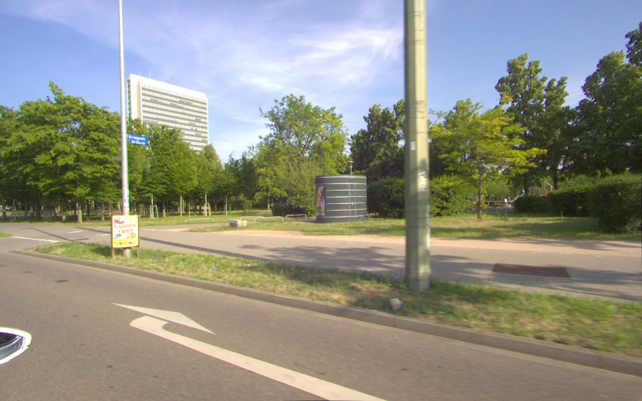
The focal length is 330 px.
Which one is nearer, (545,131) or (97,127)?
(97,127)

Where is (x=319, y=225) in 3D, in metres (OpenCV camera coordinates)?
(-0.10, 0.95, 16.89)

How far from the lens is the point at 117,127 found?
26427mm

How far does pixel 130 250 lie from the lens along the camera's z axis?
30.9 feet

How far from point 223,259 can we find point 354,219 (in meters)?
11.7

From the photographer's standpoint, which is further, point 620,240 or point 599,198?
point 599,198

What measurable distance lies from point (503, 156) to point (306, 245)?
12603 millimetres

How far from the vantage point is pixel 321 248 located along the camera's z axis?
983cm

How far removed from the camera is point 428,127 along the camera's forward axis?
17.9 feet

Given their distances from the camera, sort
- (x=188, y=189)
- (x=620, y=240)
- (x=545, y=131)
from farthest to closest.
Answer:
(x=188, y=189), (x=545, y=131), (x=620, y=240)

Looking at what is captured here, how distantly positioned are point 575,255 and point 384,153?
4285 centimetres

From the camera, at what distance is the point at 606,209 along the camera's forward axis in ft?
39.9

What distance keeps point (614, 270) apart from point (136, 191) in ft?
116

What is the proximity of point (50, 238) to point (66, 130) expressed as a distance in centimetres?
1404

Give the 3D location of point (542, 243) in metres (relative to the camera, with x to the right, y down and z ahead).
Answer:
(6.81, 1.08, 10.09)

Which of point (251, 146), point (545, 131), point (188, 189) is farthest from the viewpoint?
point (251, 146)

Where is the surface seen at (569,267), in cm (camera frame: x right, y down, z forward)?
(503, 119, 664)

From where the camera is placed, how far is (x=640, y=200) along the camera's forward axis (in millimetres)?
11259

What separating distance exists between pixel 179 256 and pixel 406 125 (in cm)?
675

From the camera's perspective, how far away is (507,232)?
13.1 metres

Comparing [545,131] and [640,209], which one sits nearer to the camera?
[640,209]

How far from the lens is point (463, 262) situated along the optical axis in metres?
7.42

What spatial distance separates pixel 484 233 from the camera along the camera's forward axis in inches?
502
